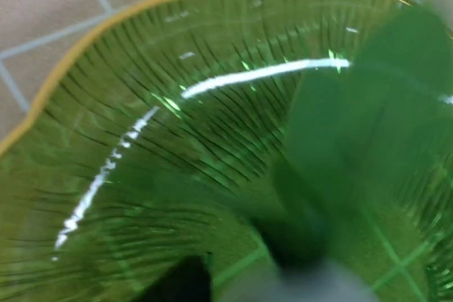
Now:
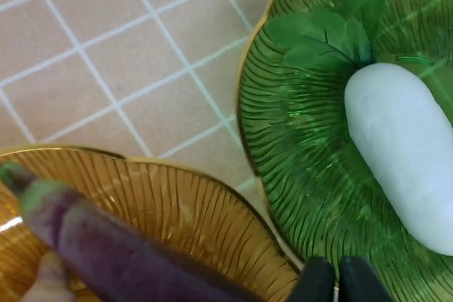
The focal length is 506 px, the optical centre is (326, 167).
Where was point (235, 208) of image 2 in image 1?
out of view
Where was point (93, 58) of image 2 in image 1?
out of view
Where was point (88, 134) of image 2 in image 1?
out of view
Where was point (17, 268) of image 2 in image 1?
out of view
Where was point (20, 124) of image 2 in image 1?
out of view
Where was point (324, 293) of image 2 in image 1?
on the gripper
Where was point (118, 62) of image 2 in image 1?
out of view
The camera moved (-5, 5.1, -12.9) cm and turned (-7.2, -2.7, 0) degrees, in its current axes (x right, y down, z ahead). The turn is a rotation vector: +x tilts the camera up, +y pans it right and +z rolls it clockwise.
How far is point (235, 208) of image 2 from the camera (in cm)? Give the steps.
In image 1: out of view, so can't triangulate
Estimated depth: about 26.5 cm
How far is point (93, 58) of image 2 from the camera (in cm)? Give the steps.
In image 1: out of view, so can't triangulate
Estimated depth: about 28.7 cm
